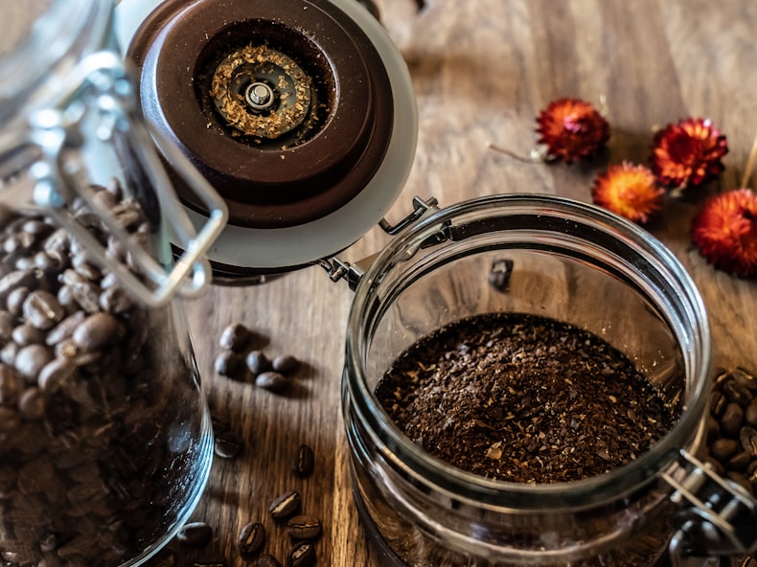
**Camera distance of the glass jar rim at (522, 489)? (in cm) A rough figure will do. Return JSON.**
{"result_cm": 37}

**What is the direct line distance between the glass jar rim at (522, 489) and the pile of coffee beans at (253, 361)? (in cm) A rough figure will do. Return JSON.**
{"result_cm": 14}

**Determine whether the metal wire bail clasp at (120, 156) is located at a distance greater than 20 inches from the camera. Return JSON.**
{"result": false}

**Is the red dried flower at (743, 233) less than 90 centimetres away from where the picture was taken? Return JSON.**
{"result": true}

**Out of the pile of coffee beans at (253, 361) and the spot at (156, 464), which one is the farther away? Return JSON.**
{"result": "pile of coffee beans at (253, 361)"}

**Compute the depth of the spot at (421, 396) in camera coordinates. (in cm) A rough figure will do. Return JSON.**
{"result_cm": 44}

